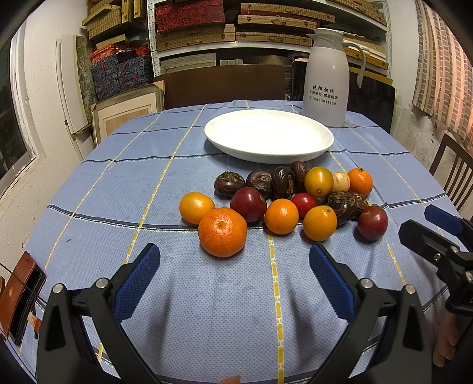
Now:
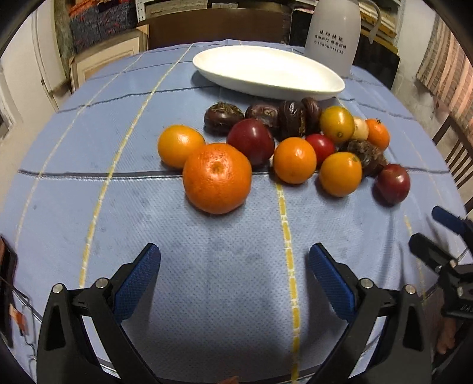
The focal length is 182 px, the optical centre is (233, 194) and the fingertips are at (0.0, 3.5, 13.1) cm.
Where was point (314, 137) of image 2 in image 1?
[299, 196]
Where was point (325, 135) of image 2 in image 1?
[309, 192]
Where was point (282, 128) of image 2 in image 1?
[274, 191]
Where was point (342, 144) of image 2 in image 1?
[324, 197]
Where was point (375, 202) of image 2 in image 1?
[356, 241]
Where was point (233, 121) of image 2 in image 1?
[236, 188]
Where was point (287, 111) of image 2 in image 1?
[277, 177]
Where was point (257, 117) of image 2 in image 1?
[254, 183]
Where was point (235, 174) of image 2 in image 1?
[233, 230]
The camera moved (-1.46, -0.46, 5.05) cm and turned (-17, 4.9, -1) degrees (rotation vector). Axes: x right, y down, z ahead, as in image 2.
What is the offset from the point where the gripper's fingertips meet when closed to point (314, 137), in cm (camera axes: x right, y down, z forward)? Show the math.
In image 1: (299, 196)
Lens distortion: too large to triangulate
Depth ≈ 14.6 cm
Right of the camera ≈ 7.2 cm
Down from the camera ≈ -5.1 cm
From the fingertips = (right, down, depth) - fingertips = (7.2, -5.1, 14.6) - (0.0, 3.5, 13.1) = (7.2, -8.6, 1.5) cm
Would the fingertips close on that exact spot? no
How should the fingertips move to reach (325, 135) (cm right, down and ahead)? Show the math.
In image 1: (309, 192)
Lens distortion: too large to triangulate
Depth ≈ 14.8 cm
Right of the camera ≈ 8.6 cm
Down from the camera ≈ -5.5 cm
From the fingertips = (right, down, depth) - fingertips = (8.6, -5.5, 14.8) - (0.0, 3.5, 13.1) = (8.6, -9.0, 1.7) cm
Would the fingertips close on that exact spot? no
